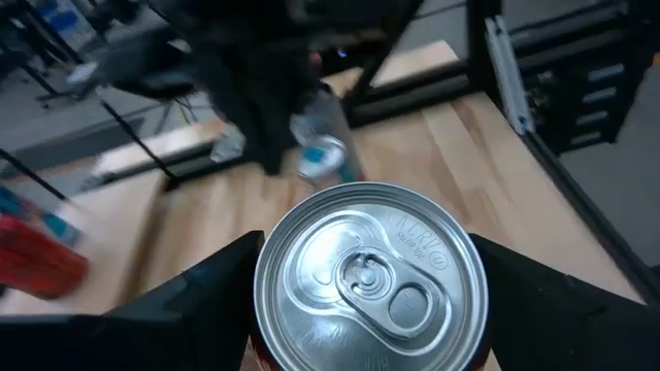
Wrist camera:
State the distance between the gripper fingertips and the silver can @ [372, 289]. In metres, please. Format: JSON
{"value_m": 0.034}

